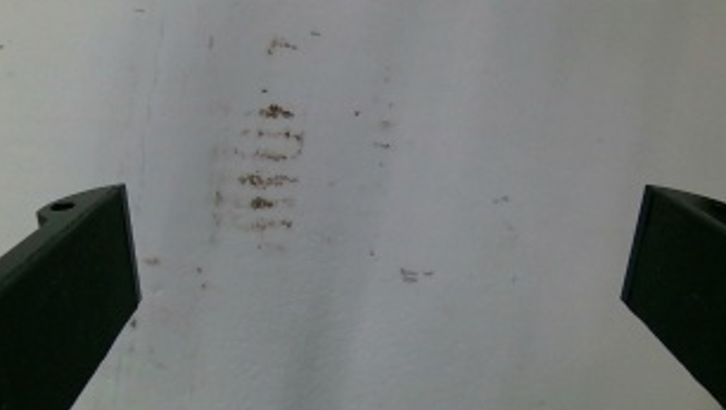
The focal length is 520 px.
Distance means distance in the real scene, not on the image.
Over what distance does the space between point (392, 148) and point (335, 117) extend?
0.032 meters

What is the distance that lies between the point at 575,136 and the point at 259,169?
0.515ft

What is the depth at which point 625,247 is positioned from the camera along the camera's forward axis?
26.2 cm

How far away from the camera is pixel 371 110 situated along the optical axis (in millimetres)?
254

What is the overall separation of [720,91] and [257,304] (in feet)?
0.831

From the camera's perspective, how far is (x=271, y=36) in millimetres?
251

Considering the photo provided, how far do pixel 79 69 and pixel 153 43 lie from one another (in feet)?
0.127

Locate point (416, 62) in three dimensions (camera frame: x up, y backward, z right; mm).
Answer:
(71, -255, 26)

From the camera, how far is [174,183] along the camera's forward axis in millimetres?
249

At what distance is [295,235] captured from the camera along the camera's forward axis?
25.2 centimetres

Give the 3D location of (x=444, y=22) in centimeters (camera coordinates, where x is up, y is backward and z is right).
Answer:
(9.1, -25.6, 4.0)

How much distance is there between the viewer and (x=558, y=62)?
0.850 ft

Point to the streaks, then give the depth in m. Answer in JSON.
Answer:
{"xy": [262, 167], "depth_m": 0.251}

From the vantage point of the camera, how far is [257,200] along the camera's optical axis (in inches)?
9.89

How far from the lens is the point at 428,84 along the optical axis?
256 millimetres
